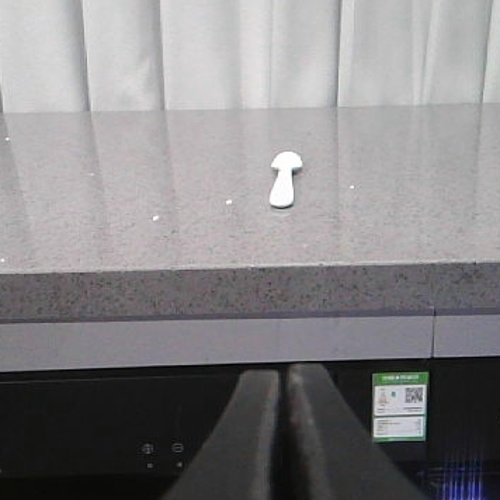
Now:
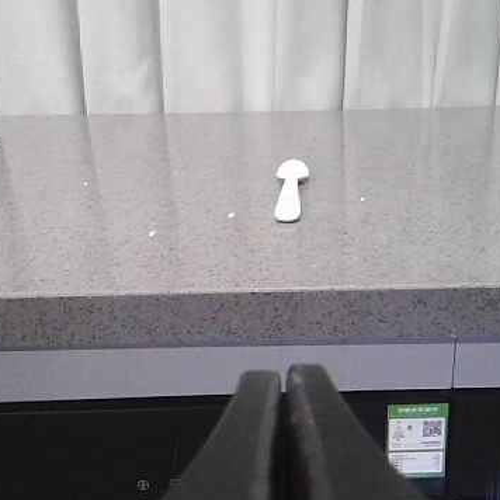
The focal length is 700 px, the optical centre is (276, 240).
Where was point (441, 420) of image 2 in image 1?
[422, 387]
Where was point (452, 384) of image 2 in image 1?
[432, 353]
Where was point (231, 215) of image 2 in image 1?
[228, 202]
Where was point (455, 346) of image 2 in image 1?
[434, 317]
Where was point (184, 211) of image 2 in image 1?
[185, 198]
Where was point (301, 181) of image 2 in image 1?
[294, 171]
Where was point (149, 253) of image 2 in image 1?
[153, 235]
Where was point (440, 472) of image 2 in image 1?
[421, 436]
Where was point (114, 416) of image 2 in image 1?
[122, 384]
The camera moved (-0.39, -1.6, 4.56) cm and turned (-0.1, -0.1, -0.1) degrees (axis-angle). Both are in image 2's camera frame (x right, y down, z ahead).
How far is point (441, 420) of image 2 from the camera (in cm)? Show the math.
Same point in image 1: (422, 387)
Lens distortion: small
Corrected for the turn = (422, 387) rotated by (0.1, 0.1, 0.1) degrees = (423, 386)
Parallax in y = 386 − 420 = -34 px
Pixels from centre = 386 − 240 = 146 px
Depth = (focal length × move down − pixels from centre × move ahead) ÷ parallax = (700 × (-1.6) − 146 × 4.56) ÷ (-34) = (-1120 − 665.76) ÷ (-34) = -1785.76 ÷ (-34) = 52.5 cm
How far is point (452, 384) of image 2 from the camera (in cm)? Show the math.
Same point in image 1: (432, 353)
Lens distortion: small
Corrected for the turn = (432, 353) rotated by (0.1, 0.1, 0.1) degrees = (433, 352)
Parallax in y = 352 − 384 = -32 px
Pixels from centre = 352 − 240 = 112 px
Depth = (focal length × move down − pixels from centre × move ahead) ÷ parallax = (700 × (-1.6) − 112 × 4.56) ÷ (-32) = (-1120 − 510.72) ÷ (-32) = -1630.72 ÷ (-32) = 51.0 cm
